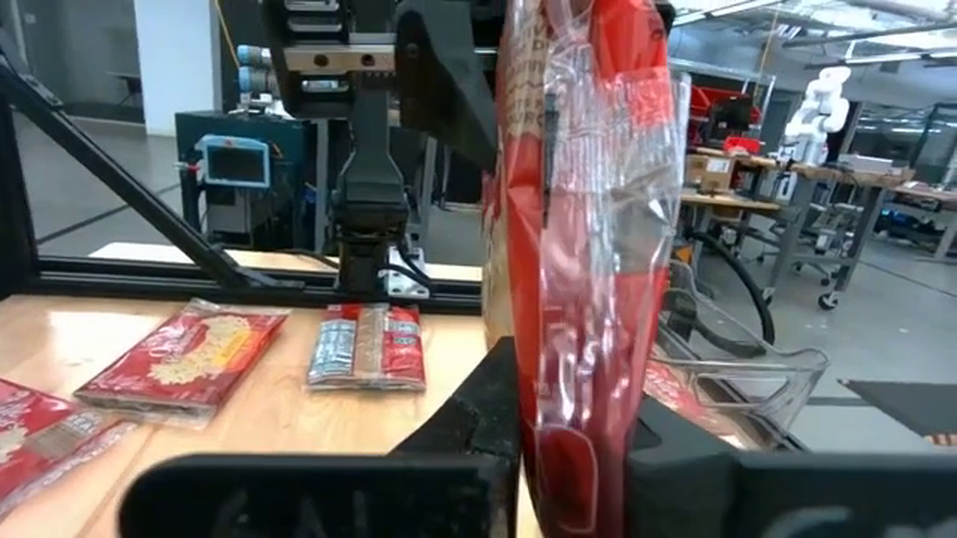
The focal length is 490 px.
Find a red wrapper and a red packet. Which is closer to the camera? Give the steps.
Red wrapper: at (367, 357), depth ≈ 44.7 cm
Red packet: at (174, 378), depth ≈ 38.2 cm
Depths: 38.2 < 44.7
Answer: red packet
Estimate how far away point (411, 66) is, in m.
0.208
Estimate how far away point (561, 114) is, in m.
0.078
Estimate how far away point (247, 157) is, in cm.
225.0
